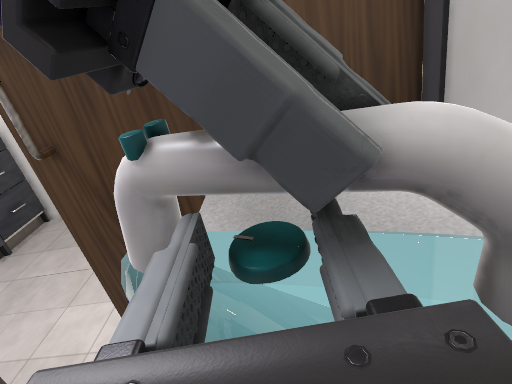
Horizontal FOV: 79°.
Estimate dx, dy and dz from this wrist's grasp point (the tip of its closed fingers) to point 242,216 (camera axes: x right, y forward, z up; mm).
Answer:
(-17, 192, -11)

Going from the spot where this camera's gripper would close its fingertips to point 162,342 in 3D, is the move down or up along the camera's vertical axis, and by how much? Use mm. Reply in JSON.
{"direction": "down", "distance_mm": 24}

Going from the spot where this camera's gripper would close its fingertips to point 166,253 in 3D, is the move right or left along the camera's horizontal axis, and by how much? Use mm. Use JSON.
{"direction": "left", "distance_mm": 36}

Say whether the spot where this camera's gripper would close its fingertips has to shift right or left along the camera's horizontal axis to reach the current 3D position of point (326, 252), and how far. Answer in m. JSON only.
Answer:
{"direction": "right", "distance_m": 0.021}

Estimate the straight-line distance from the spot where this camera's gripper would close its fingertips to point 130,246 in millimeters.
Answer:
83

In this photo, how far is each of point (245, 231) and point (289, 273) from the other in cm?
3.8

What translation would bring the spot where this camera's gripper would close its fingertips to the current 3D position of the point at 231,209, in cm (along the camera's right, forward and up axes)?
(-3.0, 21.2, -0.4)

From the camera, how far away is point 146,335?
0.084 m

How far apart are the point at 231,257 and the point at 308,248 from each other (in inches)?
1.47

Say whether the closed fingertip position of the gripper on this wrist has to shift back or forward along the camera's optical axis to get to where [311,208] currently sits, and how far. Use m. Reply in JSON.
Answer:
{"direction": "back", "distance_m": 0.054}

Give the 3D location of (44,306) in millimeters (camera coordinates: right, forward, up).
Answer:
(-1163, 1697, -629)

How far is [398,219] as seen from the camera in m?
0.280

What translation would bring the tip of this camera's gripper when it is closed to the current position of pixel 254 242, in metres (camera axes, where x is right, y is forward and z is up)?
(-0.002, 0.003, -0.009)

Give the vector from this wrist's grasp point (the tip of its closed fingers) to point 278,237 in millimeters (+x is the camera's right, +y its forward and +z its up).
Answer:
(10, 2, -6)

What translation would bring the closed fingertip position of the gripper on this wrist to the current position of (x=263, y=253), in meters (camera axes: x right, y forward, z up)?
(0.002, -0.006, -0.013)

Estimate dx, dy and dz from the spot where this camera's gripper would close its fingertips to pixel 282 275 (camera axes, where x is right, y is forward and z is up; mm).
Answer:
(10, -15, -21)

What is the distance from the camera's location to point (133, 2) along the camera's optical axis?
8.4cm

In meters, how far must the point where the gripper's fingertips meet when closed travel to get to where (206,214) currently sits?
0.223

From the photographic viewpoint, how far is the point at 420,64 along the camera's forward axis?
0.687 metres

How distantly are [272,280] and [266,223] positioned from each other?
0.038m
